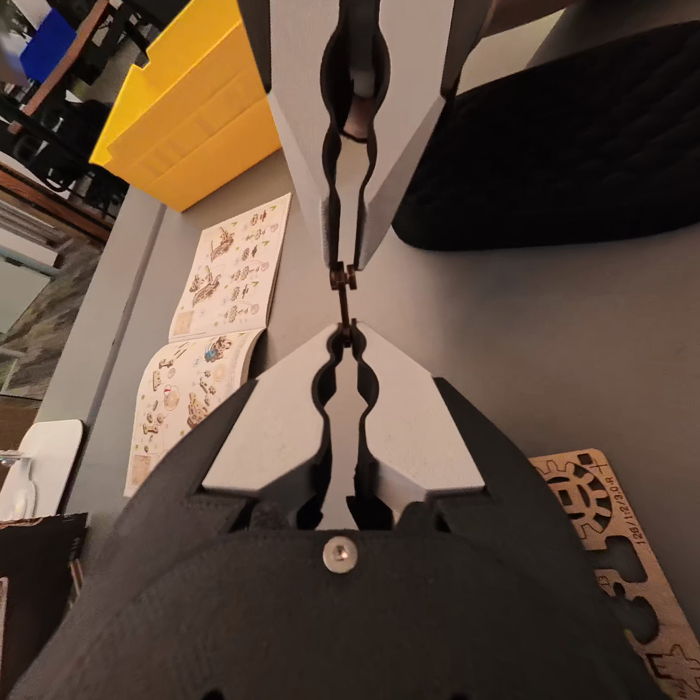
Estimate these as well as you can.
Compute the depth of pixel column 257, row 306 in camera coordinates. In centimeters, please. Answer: Depth: 26.7 centimeters.
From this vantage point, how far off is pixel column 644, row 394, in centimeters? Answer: Depth: 12.8 centimeters.
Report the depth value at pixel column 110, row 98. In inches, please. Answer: It's roughly 163.7 inches from the lens.
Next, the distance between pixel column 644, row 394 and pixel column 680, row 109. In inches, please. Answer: Straight line: 5.5 inches.
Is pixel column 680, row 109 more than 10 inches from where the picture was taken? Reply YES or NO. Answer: NO
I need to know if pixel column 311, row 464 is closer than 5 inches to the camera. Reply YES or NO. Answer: YES
